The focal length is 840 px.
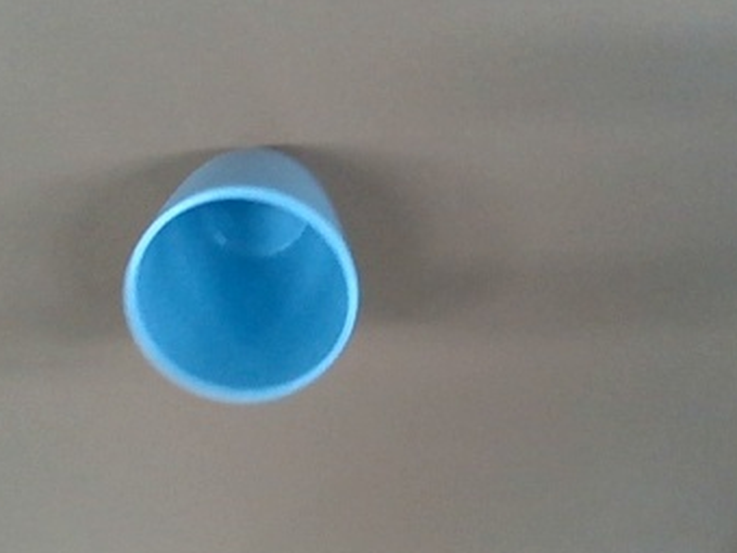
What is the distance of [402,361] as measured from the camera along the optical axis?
416mm

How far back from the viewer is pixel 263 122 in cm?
36.6

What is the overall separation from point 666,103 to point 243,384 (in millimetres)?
221

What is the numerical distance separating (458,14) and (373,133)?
0.196 ft

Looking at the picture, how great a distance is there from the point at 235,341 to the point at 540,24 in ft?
0.597

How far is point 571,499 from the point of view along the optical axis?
457 mm

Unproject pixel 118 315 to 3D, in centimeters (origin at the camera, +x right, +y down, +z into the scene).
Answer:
(-12.0, 1.9, 39.5)

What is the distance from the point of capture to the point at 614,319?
416 millimetres

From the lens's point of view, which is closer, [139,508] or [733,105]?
[733,105]

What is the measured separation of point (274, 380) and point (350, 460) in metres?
0.145

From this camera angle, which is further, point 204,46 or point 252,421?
point 252,421

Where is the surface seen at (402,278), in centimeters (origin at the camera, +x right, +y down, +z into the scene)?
(1.5, 0.1, 39.9)

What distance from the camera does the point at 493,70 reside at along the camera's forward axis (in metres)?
0.365

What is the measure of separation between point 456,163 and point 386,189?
33 mm

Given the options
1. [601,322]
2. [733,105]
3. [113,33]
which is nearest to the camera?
[113,33]

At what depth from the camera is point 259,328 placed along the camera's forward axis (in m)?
0.346

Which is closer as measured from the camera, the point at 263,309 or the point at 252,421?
the point at 263,309

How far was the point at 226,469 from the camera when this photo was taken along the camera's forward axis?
0.433 metres

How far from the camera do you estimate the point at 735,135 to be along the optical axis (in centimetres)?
38.4

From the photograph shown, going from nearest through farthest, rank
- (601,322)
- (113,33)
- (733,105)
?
(113,33) < (733,105) < (601,322)

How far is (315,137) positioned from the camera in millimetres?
370

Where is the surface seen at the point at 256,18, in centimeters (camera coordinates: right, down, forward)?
(-4.6, -10.5, 34.9)

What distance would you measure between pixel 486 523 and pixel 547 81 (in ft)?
0.781
